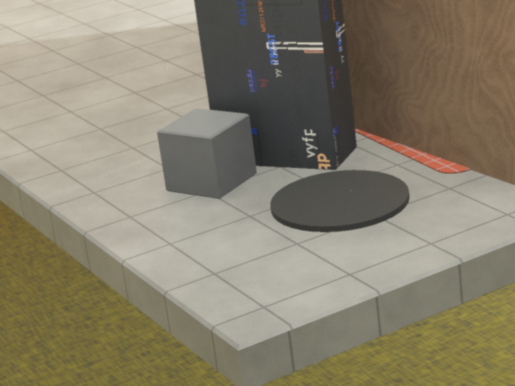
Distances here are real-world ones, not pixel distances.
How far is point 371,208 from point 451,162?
8.8cm

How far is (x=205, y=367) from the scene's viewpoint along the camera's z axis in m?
2.067

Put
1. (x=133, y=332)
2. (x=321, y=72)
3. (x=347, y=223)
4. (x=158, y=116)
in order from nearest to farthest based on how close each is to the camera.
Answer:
1. (x=347, y=223)
2. (x=321, y=72)
3. (x=158, y=116)
4. (x=133, y=332)

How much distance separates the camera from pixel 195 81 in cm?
119.2

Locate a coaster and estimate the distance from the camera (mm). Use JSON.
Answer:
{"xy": [339, 201], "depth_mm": 921}

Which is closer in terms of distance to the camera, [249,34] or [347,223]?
[347,223]

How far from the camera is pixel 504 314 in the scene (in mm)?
2100

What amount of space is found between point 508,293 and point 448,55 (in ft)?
4.170

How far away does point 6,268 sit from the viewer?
2.461 m

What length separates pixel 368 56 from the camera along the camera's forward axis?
100.4cm

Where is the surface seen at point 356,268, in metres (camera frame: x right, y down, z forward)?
(0.056, 0.043, 0.840)

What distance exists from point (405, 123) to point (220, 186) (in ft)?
0.450

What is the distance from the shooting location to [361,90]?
1023 mm

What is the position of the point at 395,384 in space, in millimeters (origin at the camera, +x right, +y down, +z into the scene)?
(184, 256, 1959)

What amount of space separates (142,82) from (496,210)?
0.410m

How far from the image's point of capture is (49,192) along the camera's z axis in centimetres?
100.6

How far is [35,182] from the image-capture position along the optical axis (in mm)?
1028
